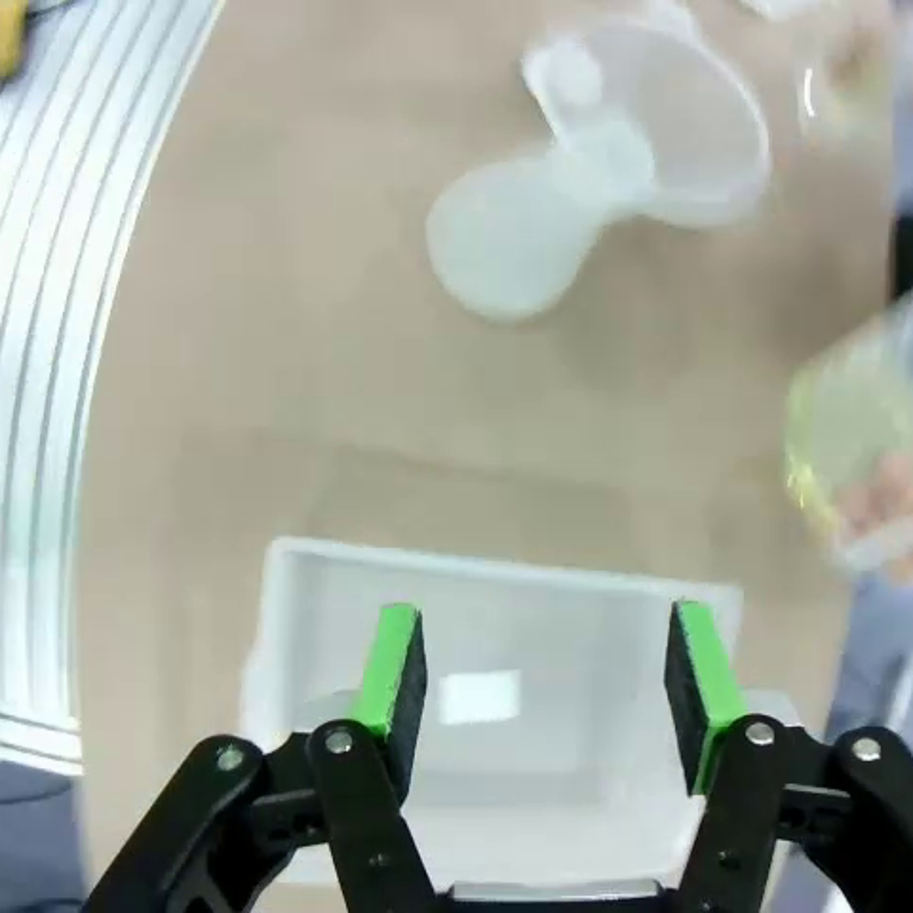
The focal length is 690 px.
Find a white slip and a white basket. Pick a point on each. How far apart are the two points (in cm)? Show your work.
White slip: at (478, 697), depth ≈ 45.0 cm
White basket: at (516, 563), depth ≈ 45.6 cm
Difference across the image ≈ 9.6 cm
Depth difference = 45.6 - 45.0 = 0.6 cm
Distance = sqrt(difference across the image^2 + depth difference^2) = sqrt(9.6^2 + 0.6^2) = 9.6 cm
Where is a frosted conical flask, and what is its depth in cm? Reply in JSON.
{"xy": [516, 240], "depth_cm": 44.4}
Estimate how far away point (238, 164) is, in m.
0.384
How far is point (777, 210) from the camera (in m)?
0.509
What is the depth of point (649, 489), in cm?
48.4
